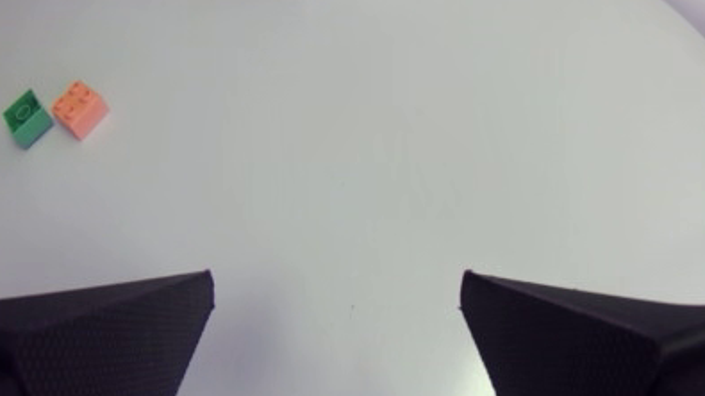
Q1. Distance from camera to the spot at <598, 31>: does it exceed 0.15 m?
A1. Yes.

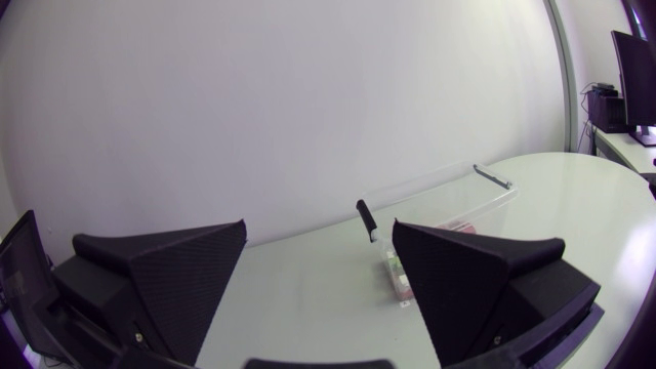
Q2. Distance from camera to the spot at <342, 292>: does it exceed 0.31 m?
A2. Yes.

